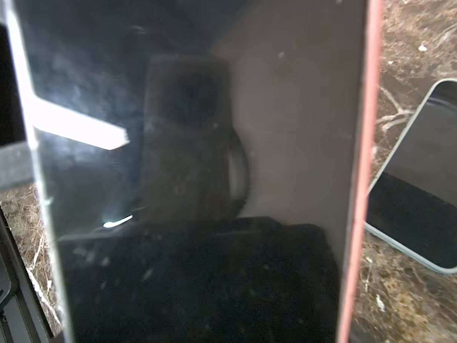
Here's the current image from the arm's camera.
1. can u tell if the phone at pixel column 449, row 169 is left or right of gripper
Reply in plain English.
With respect to the fingers, the phone at pixel column 449, row 169 is located on the right.
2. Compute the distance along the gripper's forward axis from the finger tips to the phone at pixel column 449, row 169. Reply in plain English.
Along the gripper's pointing direction, the phone at pixel column 449, row 169 lies ahead of the fingertips by 11.8 centimetres.
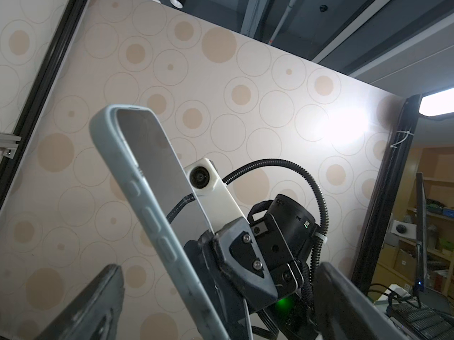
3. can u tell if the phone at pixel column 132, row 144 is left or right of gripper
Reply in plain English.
With respect to the fingers, the phone at pixel column 132, row 144 is located on the left.
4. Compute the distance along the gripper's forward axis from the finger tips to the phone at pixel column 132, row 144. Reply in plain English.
Along the gripper's pointing direction, the phone at pixel column 132, row 144 lies ahead of the fingertips by 2.9 centimetres.
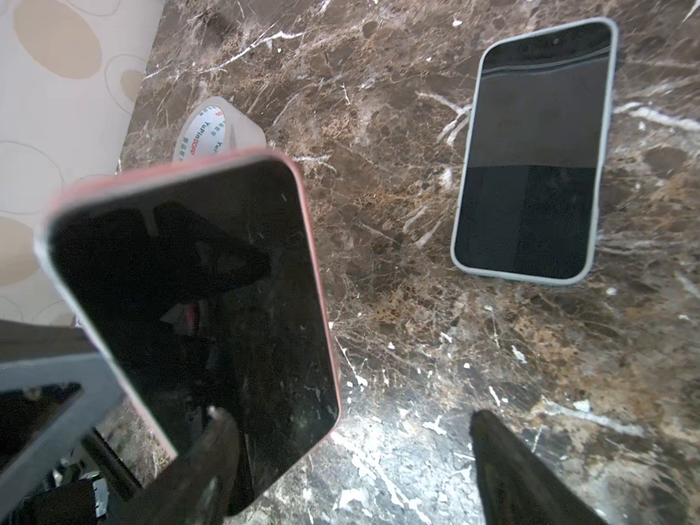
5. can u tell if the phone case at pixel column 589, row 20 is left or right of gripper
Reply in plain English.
With respect to the fingers, the phone case at pixel column 589, row 20 is located on the right.
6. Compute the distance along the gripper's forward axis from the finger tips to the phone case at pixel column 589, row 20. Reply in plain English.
Along the gripper's pointing direction, the phone case at pixel column 589, row 20 lies ahead of the fingertips by 15.4 centimetres.
